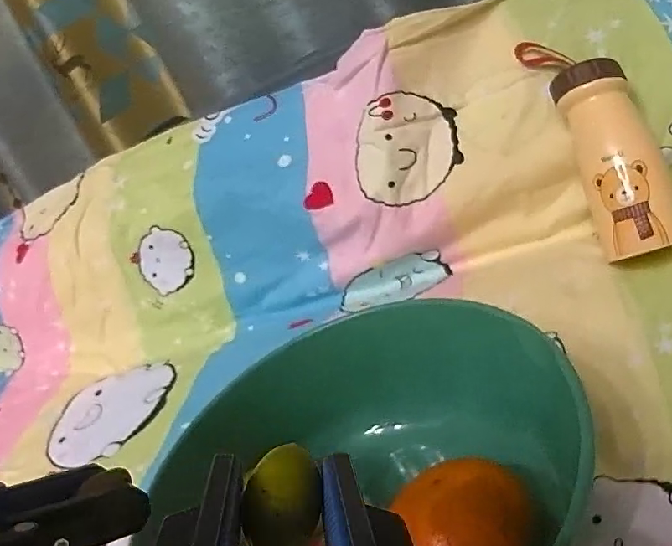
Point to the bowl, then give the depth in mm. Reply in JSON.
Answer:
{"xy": [449, 325], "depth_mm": 252}

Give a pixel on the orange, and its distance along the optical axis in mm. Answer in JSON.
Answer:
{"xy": [463, 531], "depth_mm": 174}

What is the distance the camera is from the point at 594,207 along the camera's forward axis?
33.5cm

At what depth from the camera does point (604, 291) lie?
0.323 m

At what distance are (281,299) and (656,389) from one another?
35.5 cm

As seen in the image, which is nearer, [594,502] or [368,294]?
[594,502]

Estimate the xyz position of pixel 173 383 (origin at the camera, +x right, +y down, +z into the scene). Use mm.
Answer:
(-152, 103, 458)

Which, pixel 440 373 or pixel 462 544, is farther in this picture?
pixel 440 373

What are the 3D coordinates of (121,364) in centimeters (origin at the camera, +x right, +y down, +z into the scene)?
(-24.8, 10.3, 55.5)

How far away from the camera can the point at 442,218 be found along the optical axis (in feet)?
1.377

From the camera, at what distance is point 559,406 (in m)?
0.187

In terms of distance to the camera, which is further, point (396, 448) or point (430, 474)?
point (396, 448)

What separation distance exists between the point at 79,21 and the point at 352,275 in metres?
0.769

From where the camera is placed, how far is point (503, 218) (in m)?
0.418

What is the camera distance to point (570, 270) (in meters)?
0.363

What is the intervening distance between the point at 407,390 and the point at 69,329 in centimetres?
48.8

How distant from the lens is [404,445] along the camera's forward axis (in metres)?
0.276

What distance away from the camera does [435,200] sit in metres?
0.416

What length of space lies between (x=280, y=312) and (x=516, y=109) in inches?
11.50
